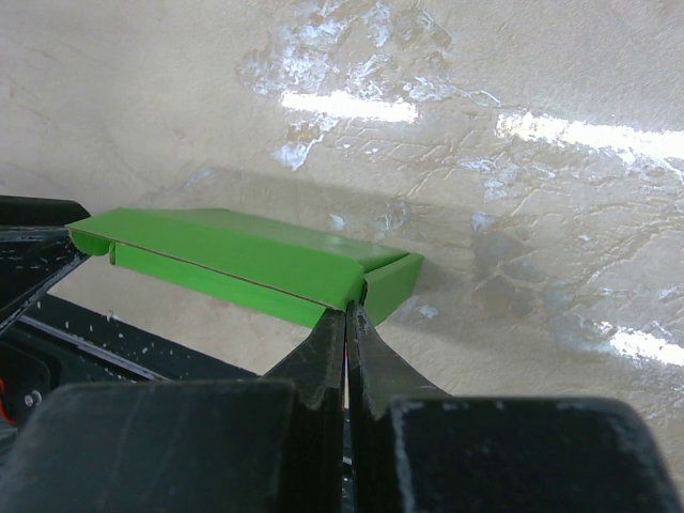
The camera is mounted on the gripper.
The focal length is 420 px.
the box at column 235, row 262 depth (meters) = 0.15
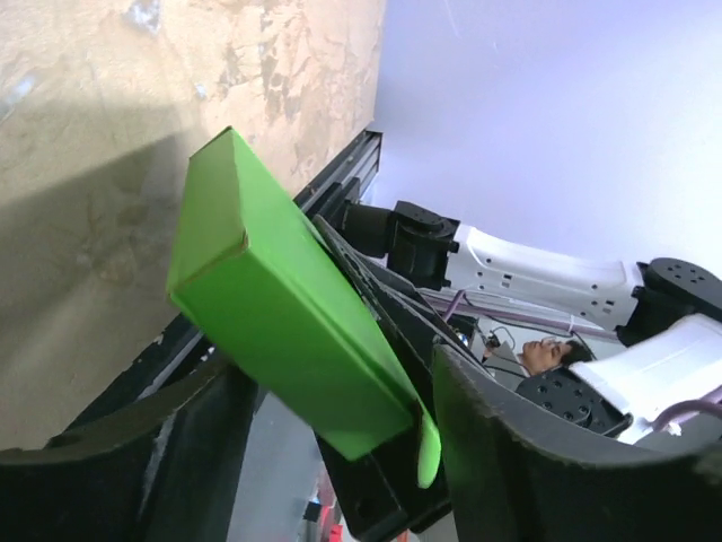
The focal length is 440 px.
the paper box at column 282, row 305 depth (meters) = 0.10
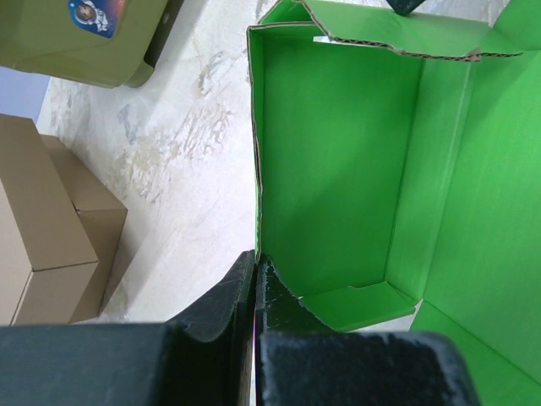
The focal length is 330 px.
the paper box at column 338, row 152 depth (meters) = 0.15
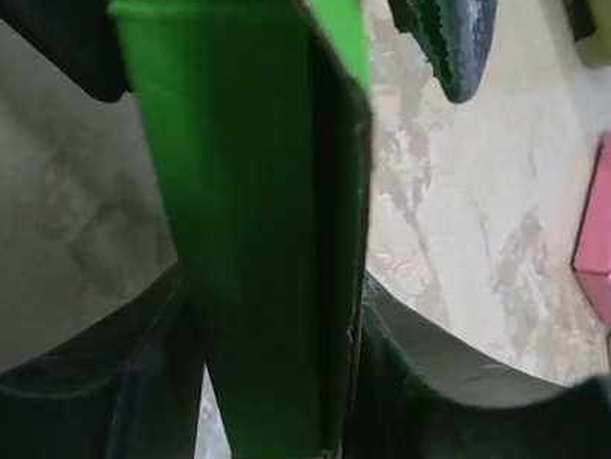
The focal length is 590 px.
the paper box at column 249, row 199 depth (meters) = 0.08
